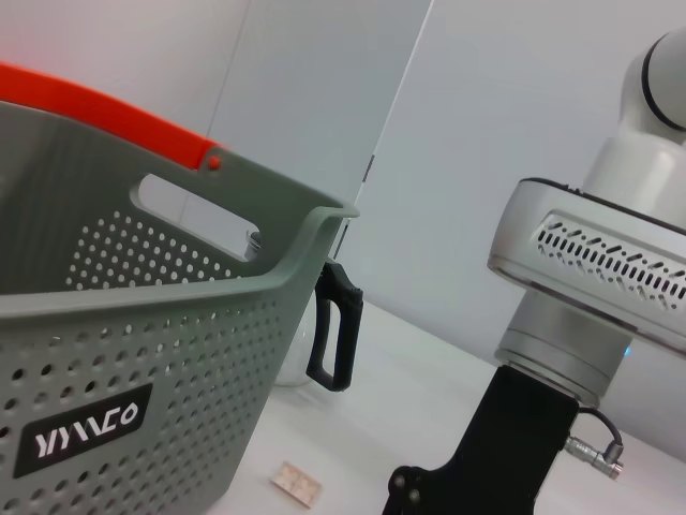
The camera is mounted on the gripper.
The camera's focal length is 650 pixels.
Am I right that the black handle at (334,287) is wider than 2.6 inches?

No.

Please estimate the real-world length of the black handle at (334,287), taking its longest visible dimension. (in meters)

0.107 meters.

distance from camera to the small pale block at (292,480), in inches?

17.2 inches.

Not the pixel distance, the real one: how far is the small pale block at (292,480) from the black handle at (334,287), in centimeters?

17.0 centimeters.

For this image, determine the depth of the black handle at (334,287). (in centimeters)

55.0 centimeters.

